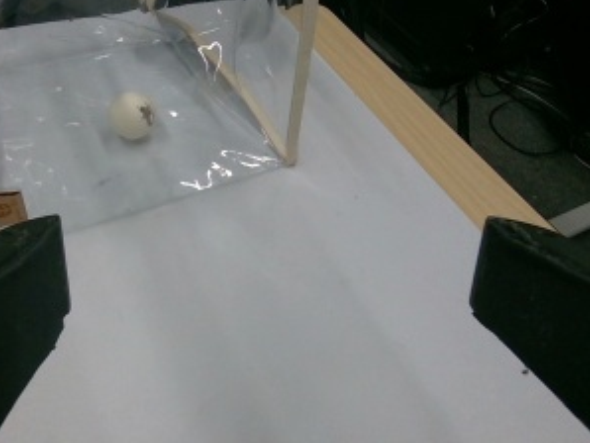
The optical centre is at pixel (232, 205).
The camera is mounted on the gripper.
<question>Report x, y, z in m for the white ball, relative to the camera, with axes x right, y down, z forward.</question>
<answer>(-0.083, -0.078, 0.359)</answer>
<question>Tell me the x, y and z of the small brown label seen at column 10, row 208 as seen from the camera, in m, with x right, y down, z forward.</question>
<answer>(-0.139, 0.002, 0.268)</answer>
